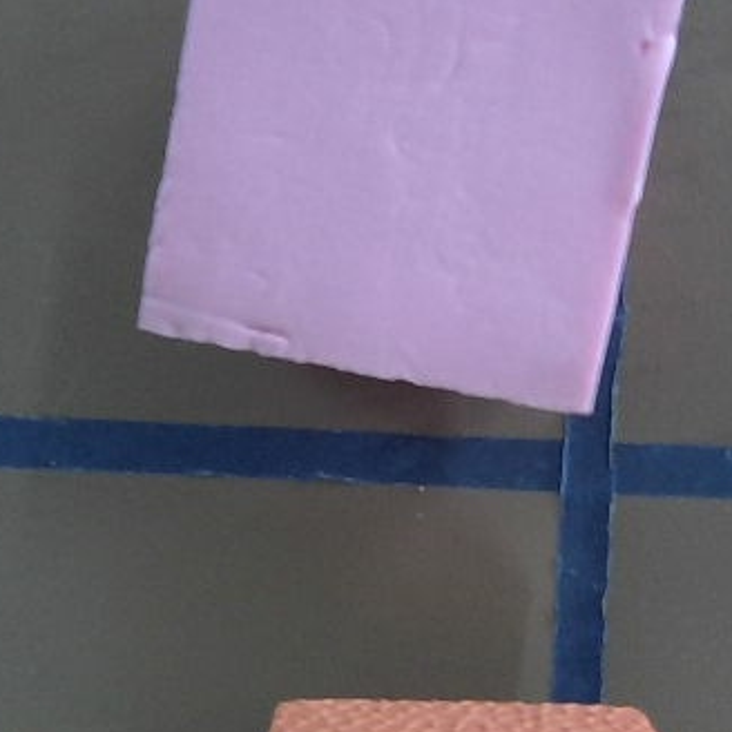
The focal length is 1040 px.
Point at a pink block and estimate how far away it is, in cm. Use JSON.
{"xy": [427, 61], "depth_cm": 13.1}
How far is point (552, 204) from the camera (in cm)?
13.2
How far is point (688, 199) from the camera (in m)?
0.187
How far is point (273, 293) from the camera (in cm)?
13.4
